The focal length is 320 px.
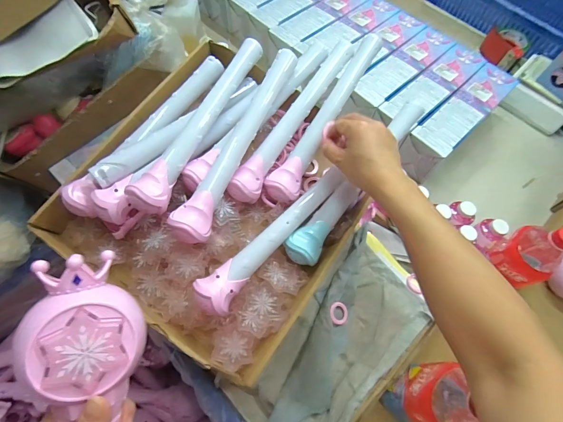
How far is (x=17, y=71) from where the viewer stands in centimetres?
41.7

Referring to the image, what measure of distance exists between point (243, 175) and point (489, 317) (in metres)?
0.319

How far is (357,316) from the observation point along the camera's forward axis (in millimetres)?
562

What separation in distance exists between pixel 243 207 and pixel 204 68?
0.233 meters

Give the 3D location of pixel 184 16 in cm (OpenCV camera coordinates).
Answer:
(-22.2, -44.7, 73.0)

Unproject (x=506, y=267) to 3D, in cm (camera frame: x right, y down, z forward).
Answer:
(37.6, 9.4, 53.3)

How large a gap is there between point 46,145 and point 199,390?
0.469m

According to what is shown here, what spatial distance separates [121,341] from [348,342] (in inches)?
15.68

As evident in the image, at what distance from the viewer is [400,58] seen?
77.9cm

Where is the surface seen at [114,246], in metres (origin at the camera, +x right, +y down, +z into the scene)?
(-0.245, 0.052, 0.466)

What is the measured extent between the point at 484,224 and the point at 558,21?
3.124 ft

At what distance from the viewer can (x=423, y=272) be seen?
0.322 metres

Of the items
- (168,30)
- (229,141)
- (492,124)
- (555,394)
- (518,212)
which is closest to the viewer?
(555,394)

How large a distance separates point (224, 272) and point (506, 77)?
822 mm

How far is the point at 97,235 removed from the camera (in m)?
0.474

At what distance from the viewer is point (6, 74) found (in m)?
0.406

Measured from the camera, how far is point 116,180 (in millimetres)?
426

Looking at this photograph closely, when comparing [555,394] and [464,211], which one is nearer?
[555,394]

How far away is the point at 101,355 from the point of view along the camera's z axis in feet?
0.758

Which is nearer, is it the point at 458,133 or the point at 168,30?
the point at 168,30

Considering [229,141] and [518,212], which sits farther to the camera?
[518,212]

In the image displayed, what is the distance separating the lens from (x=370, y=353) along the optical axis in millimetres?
529

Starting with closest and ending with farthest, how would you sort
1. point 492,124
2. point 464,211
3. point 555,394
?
1. point 555,394
2. point 464,211
3. point 492,124
